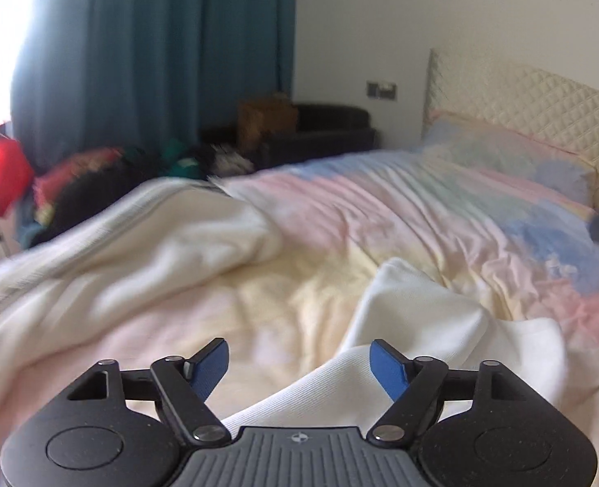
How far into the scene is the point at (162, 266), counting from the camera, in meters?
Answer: roughly 0.311 meters
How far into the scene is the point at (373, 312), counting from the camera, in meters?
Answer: roughly 0.246 meters
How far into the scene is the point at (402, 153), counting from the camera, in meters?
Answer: roughly 0.848 meters
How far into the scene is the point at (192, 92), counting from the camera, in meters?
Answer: roughly 1.353 meters
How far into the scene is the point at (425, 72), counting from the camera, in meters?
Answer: roughly 1.113 meters
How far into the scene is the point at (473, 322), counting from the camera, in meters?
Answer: roughly 0.233 meters
